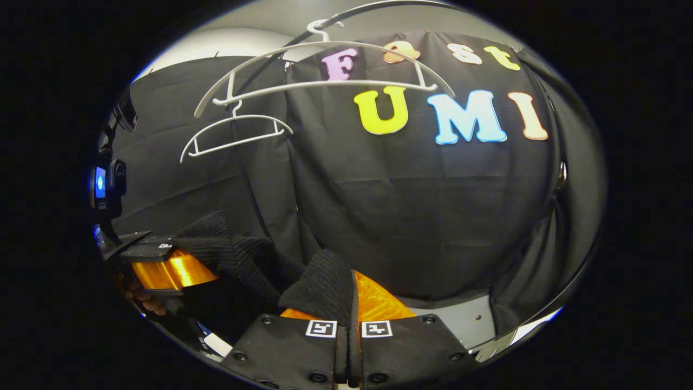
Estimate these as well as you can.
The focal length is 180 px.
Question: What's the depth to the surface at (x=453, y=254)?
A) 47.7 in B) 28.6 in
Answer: B

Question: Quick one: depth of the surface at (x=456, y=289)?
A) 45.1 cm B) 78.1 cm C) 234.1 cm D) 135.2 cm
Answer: B

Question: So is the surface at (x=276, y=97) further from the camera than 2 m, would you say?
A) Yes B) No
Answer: B

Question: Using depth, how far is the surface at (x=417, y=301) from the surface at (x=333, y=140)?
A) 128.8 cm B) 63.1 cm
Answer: A

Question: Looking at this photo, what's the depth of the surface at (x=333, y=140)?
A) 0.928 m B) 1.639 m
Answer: A

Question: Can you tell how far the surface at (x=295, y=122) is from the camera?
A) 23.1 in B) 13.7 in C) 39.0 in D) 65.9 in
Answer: C

